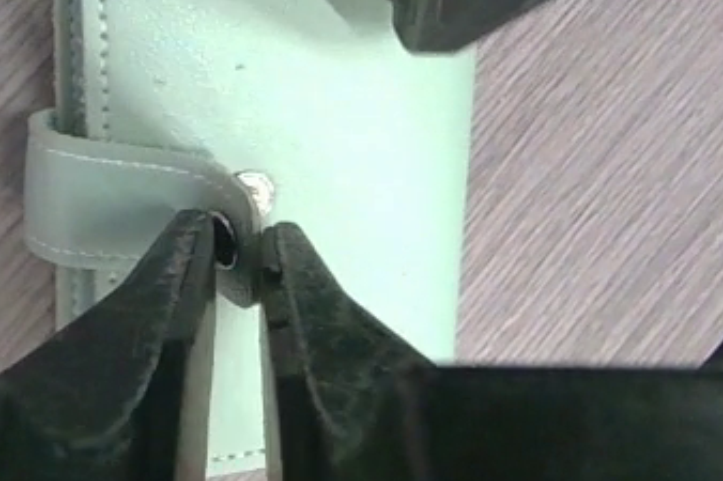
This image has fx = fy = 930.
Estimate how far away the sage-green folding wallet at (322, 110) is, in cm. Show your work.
Physical span ≈ 7.4 cm
Endpoints: (55, 86), (469, 124)
Span in the image = √((469 - 55)² + (124 - 86)²) = 416 px
Distance = focal length × physical span / span in the image = 930 × 7.4 / 416 = 16.5 cm
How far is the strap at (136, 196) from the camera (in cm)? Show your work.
Physical span ≈ 2.0 cm
Endpoints: (115, 268), (151, 147)
Span in the image = √((151 - 115)² + (268 - 147)²) = 126 px
Distance = focal length × physical span / span in the image = 930 × 2.0 / 126 = 14.8 cm
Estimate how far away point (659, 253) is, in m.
0.22
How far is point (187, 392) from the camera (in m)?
0.10
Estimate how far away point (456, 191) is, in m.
0.17
